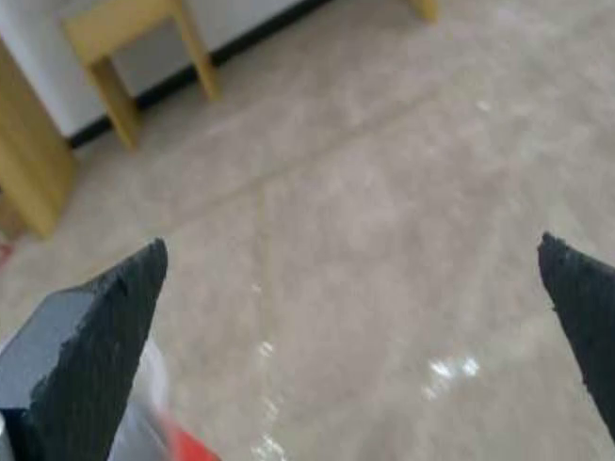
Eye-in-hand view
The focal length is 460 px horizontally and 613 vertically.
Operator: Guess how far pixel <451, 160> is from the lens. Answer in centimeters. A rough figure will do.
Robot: Roughly 97 centimeters.
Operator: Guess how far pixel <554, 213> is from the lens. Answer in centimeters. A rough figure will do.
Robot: Roughly 78 centimeters.
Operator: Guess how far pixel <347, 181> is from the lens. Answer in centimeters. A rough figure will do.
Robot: Roughly 108 centimeters.
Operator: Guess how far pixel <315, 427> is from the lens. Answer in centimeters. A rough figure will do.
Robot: Roughly 73 centimeters.
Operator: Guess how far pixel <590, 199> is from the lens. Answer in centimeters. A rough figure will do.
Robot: Roughly 77 centimeters.
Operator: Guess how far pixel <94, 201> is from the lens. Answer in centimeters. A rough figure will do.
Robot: Roughly 158 centimeters.
